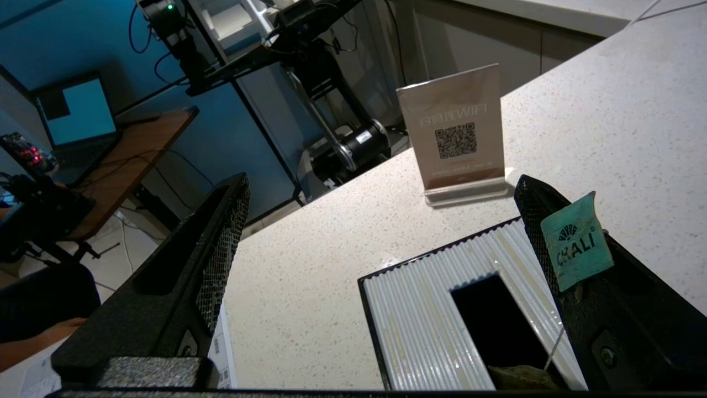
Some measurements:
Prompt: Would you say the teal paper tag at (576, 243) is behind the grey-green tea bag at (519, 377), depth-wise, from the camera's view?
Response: No.

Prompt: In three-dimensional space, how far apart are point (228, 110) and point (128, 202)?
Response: 57.3 cm.

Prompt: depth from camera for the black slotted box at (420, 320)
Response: 20.3 cm.

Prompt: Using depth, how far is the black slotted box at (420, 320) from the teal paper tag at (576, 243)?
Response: 12.7 cm.

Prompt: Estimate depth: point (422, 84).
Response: 36.4 cm.

